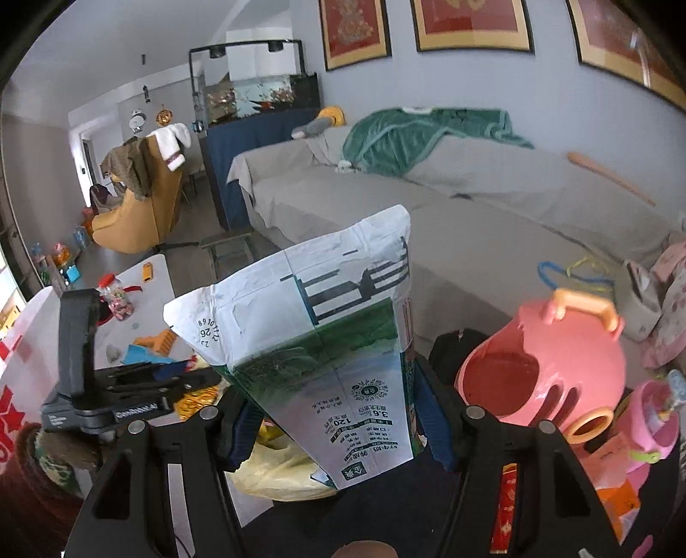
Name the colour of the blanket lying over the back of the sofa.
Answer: The blanket is green.
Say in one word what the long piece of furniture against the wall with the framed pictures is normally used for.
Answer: Sitting
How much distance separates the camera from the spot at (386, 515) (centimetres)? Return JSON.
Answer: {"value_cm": 19.2}
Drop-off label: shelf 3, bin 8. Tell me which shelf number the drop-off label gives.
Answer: The label gives shelf 3.
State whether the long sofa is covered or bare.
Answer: The sofa is covered with a fabric cover.
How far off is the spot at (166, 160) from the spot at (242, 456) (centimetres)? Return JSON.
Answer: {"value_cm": 169.6}
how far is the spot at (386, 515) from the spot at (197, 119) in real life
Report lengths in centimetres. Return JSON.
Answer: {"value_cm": 237.2}
